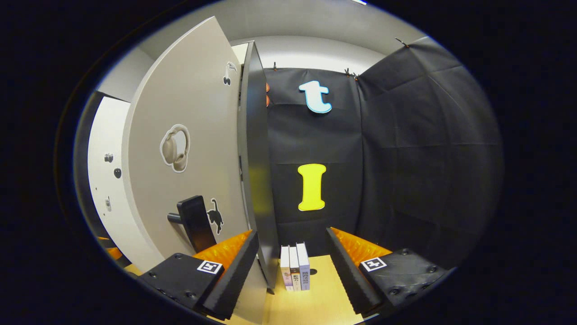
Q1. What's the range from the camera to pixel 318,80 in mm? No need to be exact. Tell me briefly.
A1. 837 mm from the camera.

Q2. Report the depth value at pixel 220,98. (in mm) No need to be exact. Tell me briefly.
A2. Roughly 213 mm from the viewpoint.

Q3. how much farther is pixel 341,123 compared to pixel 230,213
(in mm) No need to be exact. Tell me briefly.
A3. Around 617 mm deeper.

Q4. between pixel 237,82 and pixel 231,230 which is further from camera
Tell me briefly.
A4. Pixel 237,82, by depth.

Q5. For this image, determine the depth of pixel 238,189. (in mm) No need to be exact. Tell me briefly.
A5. It's about 297 mm away.

